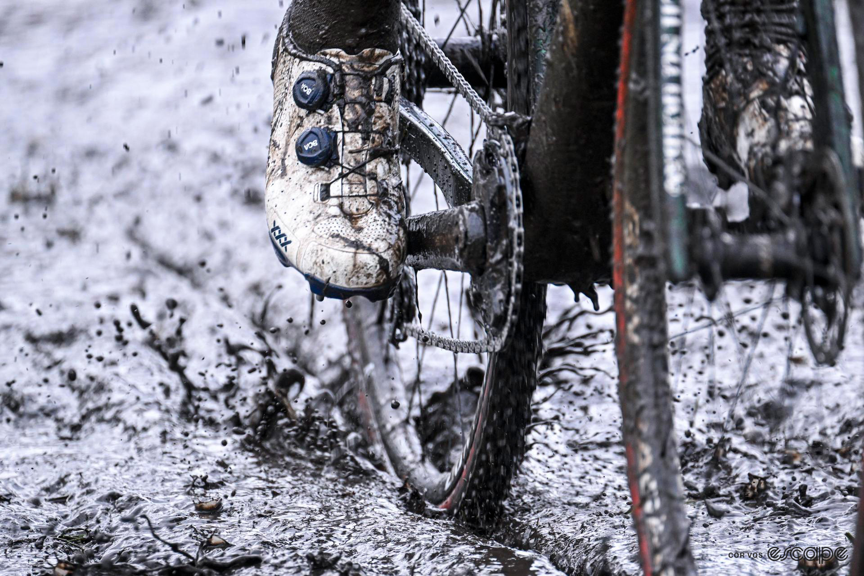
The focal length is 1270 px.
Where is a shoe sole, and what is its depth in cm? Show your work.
Position in the image: (337, 289)
Edge pixels: (276, 257), (389, 297)
Span in pixels = sqrt((389 - 276)^2 + (297 - 257)^2) = 120 px
True span: about 9.5 cm
Distance = focal length * true span / span in pixels = 1270 * 9.5 / 120 = 100.5 cm
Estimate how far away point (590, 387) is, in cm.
147.2
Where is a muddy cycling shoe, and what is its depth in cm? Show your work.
Position in the image: (336, 170)
Edge pixels: (328, 51), (346, 297)
Span in pixels = sqrt((346 - 328)^2 + (297 - 51)^2) = 247 px
True span: about 19.6 cm
Distance = focal length * true span / span in pixels = 1270 * 19.6 / 247 = 100.8 cm
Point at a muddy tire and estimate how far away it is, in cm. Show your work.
Position in the image: (488, 422)
Edge pixels: (346, 312), (514, 470)
Span in pixels = sqrt((514 - 346)^2 + (470 - 312)^2) = 231 px
True span: about 21.0 cm
Distance = focal length * true span / span in pixels = 1270 * 21.0 / 231 = 115.5 cm
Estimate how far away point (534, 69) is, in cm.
101.9
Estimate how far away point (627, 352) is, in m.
0.769
